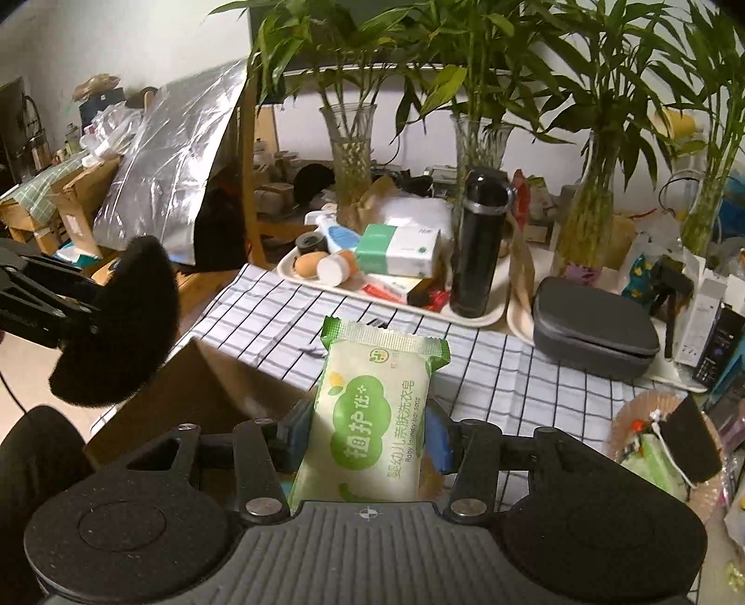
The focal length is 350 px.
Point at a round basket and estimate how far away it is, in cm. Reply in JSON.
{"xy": [646, 413], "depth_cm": 37.2}
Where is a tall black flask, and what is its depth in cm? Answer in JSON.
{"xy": [480, 247], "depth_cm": 47.5}
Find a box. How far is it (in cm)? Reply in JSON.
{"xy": [194, 396], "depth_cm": 32.0}
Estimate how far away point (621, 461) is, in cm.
32.9
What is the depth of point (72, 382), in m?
0.15
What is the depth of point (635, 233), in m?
0.61
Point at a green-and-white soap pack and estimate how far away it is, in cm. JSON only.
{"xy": [373, 410], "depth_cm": 12.7}
